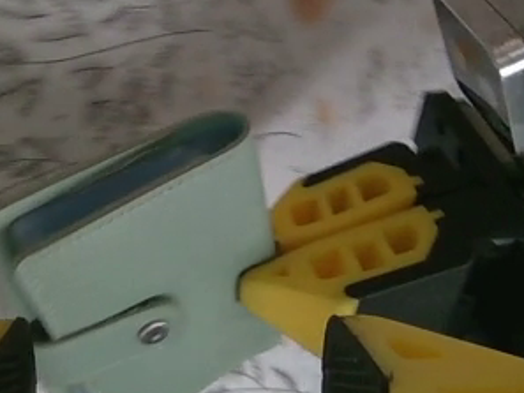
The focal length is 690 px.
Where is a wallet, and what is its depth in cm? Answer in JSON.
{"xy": [136, 272], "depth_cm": 19.2}
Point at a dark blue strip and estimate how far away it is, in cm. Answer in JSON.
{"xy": [110, 187], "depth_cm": 18.3}
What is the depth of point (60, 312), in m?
0.185
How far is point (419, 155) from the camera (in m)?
0.231
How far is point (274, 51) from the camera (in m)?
0.350
